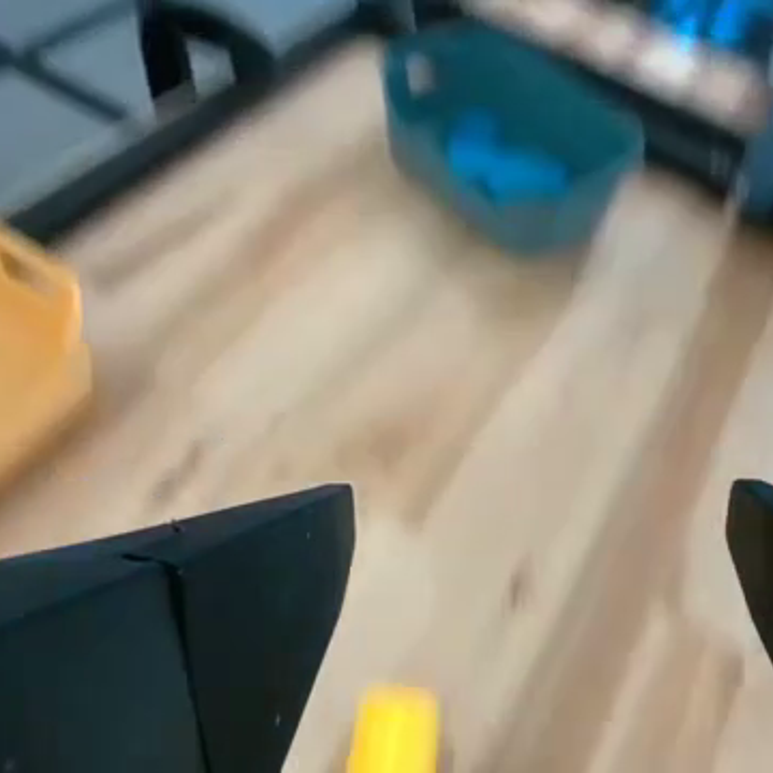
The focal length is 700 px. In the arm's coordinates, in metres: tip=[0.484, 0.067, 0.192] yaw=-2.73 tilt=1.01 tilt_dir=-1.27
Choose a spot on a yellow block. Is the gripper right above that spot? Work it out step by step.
Yellow block: pixel (396, 733)
Going straight down, the gripper lands at: (424, 735)
Error right in the picture: about -0.010 m
Error up in the picture: about 0.000 m
Picture right, in the arm's axes = (cos(yaw), sin(yaw)) = (cos(-2.73), sin(-2.73)) = (-0.916, -0.400)
Picture up, in the arm's axes = (-sin(yaw), cos(yaw)) = (0.400, -0.916)
Move = error right * picture right + error up * picture up = -0.010 * (-0.916, -0.400) + 0.000 * (0.400, -0.916) = (0.009, 0.004) m
Goal = tip + move = (0.484, 0.067) + (0.009, 0.004) = (0.493, 0.071) m
Distance to move = sqrt(0.009^2 + 0.004^2) = 0.010 m
Lined up (within 0.02 m)? 0.010 < 0.02, so yes
